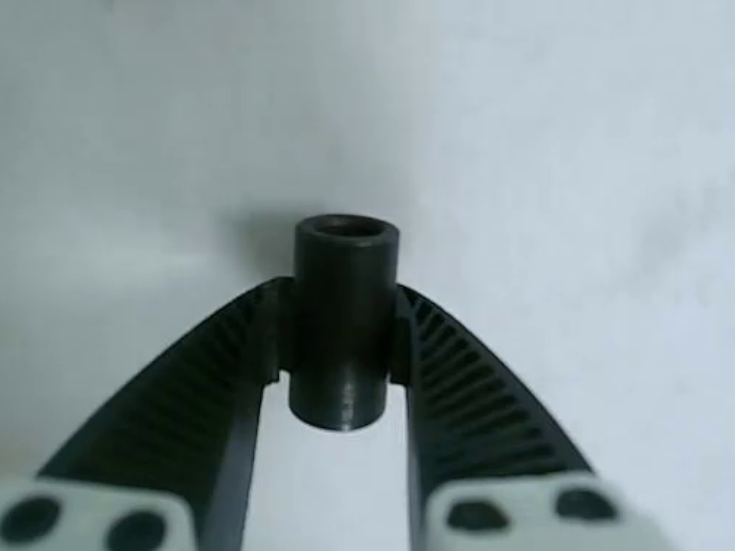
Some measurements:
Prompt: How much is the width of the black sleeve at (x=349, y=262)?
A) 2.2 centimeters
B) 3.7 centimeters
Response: A)

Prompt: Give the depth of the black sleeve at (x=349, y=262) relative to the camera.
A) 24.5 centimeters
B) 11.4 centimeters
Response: B)

